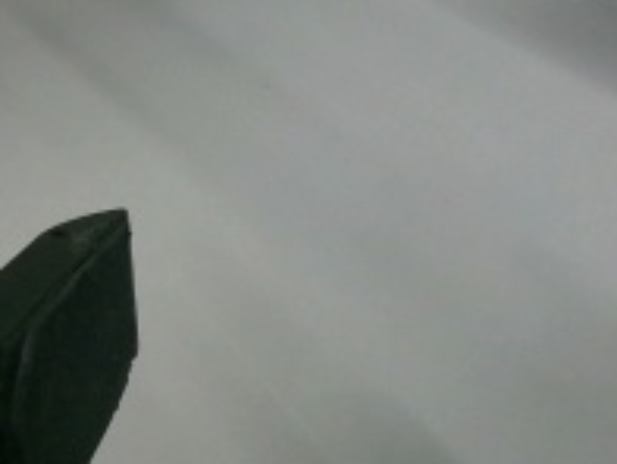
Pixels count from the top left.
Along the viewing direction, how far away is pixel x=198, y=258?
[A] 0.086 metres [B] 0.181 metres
B

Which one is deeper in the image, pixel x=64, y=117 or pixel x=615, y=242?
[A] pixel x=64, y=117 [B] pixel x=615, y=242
A

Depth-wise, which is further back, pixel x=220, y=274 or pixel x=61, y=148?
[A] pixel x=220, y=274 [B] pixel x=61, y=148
B

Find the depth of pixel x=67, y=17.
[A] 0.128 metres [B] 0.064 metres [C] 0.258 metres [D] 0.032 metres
C

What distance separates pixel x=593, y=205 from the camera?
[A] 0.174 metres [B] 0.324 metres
A

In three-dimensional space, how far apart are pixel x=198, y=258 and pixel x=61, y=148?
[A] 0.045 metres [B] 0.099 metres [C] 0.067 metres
C

